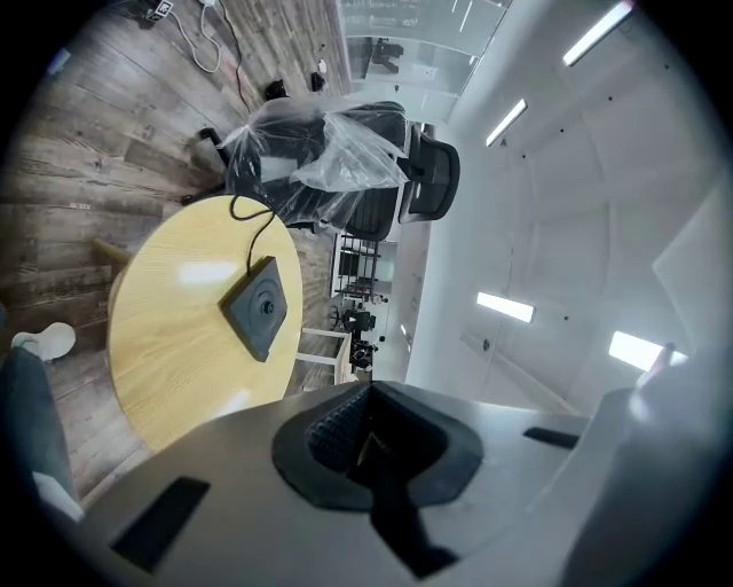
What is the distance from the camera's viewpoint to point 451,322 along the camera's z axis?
13.515ft

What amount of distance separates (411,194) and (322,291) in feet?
10.388

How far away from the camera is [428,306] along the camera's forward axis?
13.411 feet

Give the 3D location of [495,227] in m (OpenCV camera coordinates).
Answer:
(3.055, -1.632, 3.469)

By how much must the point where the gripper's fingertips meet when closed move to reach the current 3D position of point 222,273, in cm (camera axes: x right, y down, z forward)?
(-27.9, -9.4, 15.5)

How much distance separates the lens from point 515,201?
109.08 inches

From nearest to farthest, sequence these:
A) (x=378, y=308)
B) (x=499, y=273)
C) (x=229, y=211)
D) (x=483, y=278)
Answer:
(x=229, y=211), (x=499, y=273), (x=483, y=278), (x=378, y=308)

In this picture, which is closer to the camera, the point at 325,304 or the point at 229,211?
the point at 229,211

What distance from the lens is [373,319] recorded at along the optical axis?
459.4 cm

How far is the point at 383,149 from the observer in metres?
0.449

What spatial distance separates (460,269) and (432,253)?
832 mm

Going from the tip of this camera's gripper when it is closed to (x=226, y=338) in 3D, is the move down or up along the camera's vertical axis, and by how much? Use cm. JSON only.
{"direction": "down", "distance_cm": 3.4}

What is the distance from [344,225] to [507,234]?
4064 mm

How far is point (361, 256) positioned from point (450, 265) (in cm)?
230.0

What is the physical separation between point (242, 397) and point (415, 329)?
4176mm

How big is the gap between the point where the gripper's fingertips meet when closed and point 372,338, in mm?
5036

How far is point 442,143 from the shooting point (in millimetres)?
499

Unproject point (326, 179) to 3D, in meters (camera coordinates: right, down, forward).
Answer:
(-0.124, -0.345, 0.452)

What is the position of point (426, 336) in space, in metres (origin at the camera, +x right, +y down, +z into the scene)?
(1.465, 1.046, 4.181)

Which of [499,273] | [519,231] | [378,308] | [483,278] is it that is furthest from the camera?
[378,308]

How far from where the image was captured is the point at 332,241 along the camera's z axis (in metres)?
3.846

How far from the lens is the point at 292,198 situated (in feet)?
2.157

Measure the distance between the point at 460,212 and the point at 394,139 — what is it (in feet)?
13.676

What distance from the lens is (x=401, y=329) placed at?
4954 mm

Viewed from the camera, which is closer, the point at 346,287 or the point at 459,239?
the point at 459,239

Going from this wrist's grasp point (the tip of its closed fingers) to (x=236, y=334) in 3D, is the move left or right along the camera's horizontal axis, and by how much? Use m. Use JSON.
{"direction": "left", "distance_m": 0.290}
